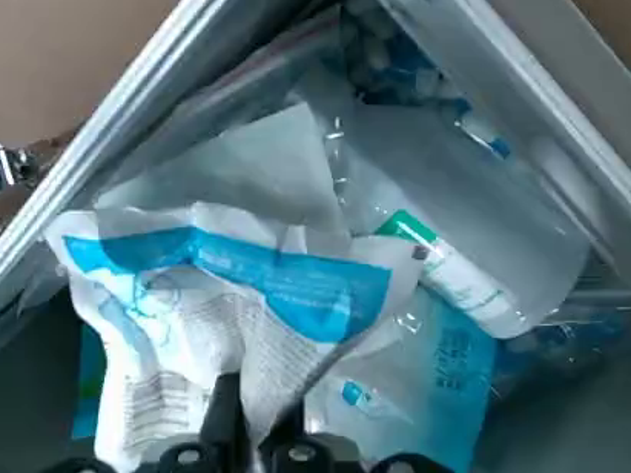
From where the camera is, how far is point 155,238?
0.134 m

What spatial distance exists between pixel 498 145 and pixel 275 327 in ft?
0.305

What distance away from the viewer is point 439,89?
175mm

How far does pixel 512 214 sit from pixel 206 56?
0.372 feet

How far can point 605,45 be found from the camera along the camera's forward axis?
171mm

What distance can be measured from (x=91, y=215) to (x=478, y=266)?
0.361 feet

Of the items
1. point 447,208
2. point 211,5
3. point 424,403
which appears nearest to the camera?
point 211,5

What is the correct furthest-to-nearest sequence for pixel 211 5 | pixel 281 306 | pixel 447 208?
pixel 447 208 → pixel 281 306 → pixel 211 5

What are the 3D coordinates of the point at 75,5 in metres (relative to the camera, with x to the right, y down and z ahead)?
(-0.096, -0.093, 0.229)

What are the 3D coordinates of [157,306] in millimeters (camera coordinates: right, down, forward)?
(-38, 16, 141)

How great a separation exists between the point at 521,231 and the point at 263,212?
0.264ft

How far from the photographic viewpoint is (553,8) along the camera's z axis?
0.146 m

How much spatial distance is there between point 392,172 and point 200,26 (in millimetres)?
92

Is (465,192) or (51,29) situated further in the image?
(51,29)

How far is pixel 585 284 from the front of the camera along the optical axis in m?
0.198

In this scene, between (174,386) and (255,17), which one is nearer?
(255,17)

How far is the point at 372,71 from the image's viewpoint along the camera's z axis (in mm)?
175

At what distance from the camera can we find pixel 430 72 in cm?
17.2

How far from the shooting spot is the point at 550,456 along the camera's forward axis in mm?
190

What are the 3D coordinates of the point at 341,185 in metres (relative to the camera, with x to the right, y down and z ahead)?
(0.007, -0.015, 0.172)

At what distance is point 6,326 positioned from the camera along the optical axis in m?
0.231

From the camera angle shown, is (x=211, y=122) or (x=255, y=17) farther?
(x=211, y=122)

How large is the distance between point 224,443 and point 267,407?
1.5cm
